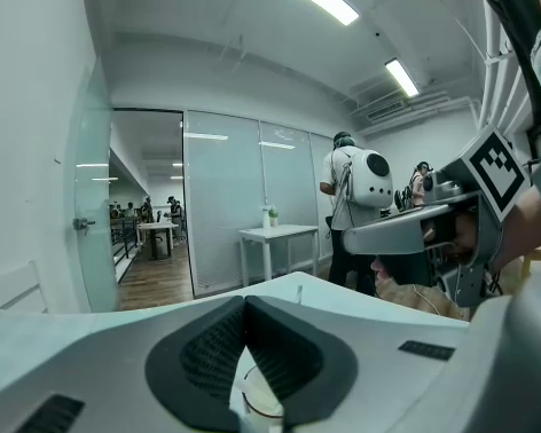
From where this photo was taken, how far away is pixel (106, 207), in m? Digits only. 1.27
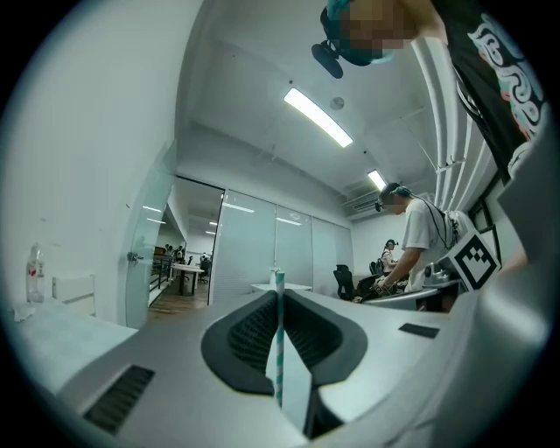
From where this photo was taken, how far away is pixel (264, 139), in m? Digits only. 2.36
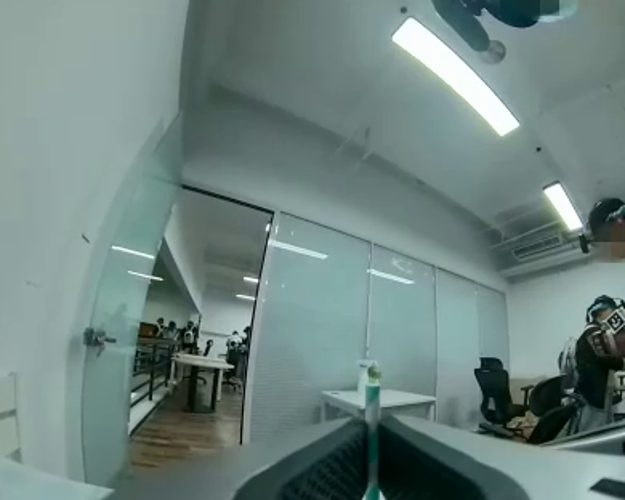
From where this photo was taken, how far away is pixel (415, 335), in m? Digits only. 2.52
